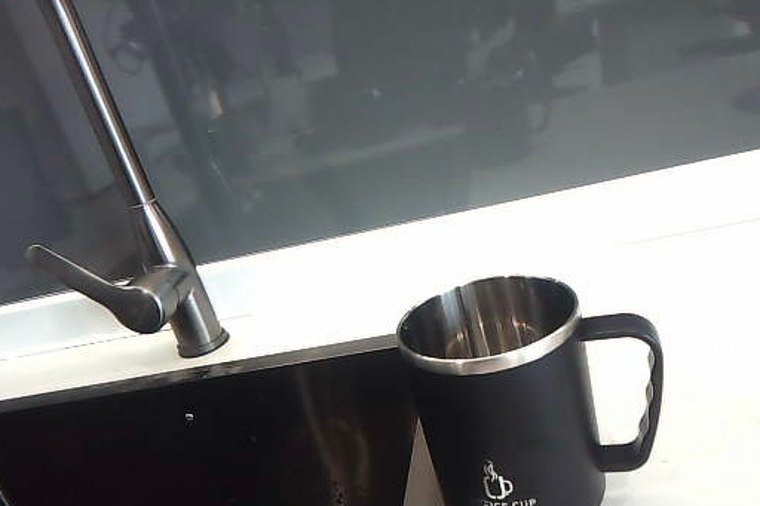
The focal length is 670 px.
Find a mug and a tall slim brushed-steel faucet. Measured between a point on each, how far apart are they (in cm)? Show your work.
Mug: pixel (495, 437), depth ≈ 28.5 cm
Tall slim brushed-steel faucet: pixel (168, 291), depth ≈ 56.1 cm
Gap across the image ≈ 24.7 cm
Depth gap = 56.1 - 28.5 = 27.6 cm
Straight-line distance = √(gap across the image² + depth gap²) = √(24.7² + 27.6²) = 37.0 cm
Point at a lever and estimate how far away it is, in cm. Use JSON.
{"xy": [141, 303], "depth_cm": 53.7}
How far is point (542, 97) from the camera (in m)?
0.57
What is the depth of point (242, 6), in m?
0.57
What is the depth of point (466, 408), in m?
0.28
